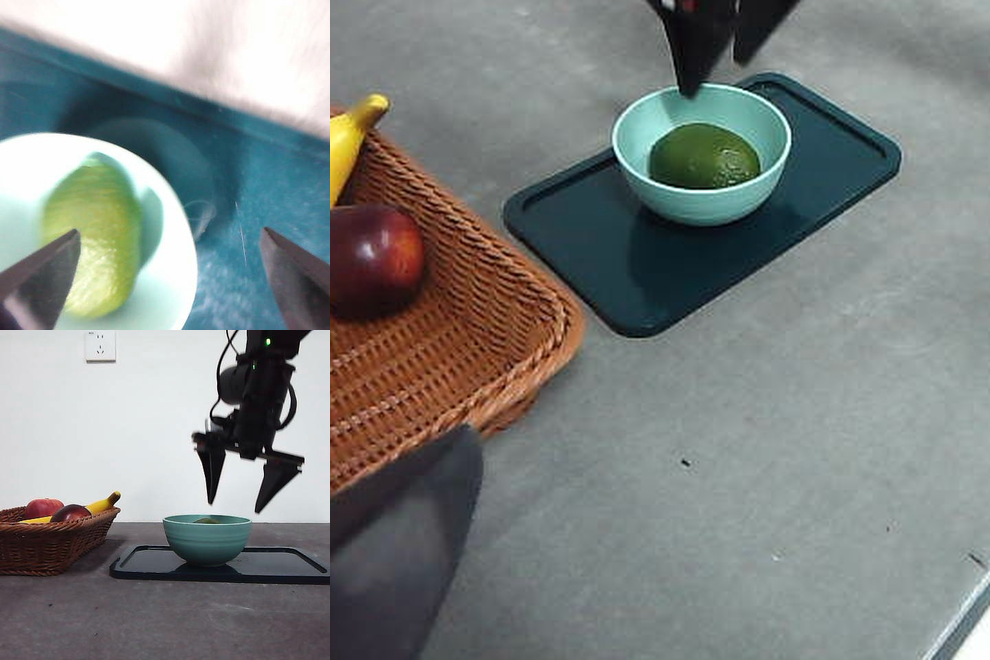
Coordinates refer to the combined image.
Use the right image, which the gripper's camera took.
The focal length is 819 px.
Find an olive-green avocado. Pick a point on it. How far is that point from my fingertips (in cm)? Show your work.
Where the fingertips would meet: at (790, 442), depth: about 12.3 cm
Olive-green avocado: at (701, 156), depth: about 56.0 cm
Ahead = object depth - fingertip depth = 56.0 - 12.3 = 43.7 cm
Right of the fingertips: about -5.7 cm
Down from the fingertips: about -9.0 cm
Distance = sqrt(ahead^2 + right^2 + down^2) = sqrt(43.7^2 + (-5.7)^2 + (-9.0)^2) = 45.0 cm
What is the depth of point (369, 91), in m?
0.678
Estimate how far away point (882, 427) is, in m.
0.467
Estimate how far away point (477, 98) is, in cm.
67.7
